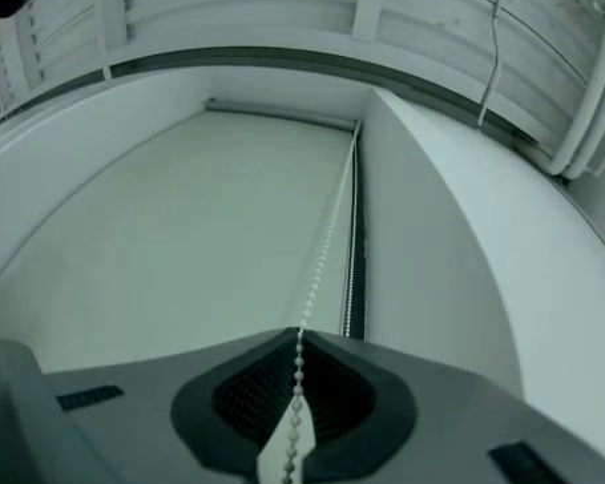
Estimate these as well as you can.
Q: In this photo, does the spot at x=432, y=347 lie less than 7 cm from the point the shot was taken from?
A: Nope
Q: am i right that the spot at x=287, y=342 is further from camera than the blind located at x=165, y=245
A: Nope
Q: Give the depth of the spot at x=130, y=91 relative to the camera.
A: Its depth is about 43.6 cm.
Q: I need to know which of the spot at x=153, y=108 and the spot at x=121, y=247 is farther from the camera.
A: It would be the spot at x=153, y=108.
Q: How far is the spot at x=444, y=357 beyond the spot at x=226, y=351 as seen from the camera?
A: Approximately 5.3 cm.
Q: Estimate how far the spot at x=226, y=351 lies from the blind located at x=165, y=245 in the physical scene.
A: Estimated: 35.1 cm.
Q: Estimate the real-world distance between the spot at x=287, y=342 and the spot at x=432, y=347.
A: Looks like 13.9 cm.
